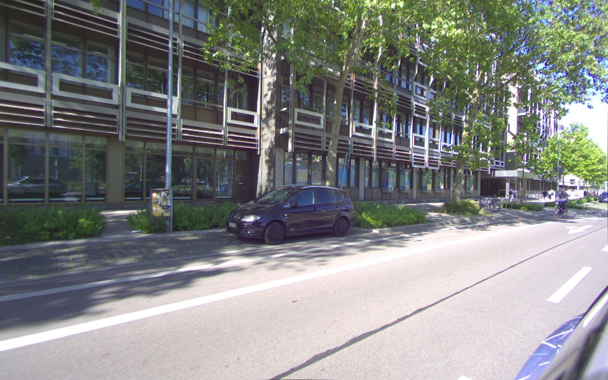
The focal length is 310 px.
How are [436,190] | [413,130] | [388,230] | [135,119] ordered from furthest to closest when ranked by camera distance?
[436,190]
[413,130]
[135,119]
[388,230]

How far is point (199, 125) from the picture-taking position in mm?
16065

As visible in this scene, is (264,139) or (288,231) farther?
(264,139)

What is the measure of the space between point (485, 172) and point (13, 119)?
4372 cm

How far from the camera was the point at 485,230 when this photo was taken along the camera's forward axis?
39.2 ft

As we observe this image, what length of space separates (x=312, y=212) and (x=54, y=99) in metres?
11.8

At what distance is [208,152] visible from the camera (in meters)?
18.5

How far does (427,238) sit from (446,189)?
77.3ft

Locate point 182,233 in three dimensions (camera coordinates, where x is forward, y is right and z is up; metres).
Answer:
(8.96, -3.35, -1.30)

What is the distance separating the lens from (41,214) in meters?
7.49

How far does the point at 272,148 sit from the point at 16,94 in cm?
1084

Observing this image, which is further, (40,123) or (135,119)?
(135,119)

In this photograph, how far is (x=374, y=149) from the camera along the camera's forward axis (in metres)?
21.7

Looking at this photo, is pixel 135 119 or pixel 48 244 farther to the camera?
pixel 135 119

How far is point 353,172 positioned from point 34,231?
738 inches

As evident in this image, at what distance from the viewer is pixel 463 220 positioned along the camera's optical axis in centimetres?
1574

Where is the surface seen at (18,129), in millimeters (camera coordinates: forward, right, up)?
(12944, -11574, 2251)

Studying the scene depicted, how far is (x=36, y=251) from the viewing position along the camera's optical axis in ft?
21.9

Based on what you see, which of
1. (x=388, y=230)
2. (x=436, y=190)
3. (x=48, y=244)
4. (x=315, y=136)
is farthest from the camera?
(x=436, y=190)

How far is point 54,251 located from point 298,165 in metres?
13.4

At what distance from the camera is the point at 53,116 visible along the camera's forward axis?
13.1 metres

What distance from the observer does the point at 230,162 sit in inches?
835

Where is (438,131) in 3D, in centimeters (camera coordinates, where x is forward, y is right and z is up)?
(3110, 1366, 526)
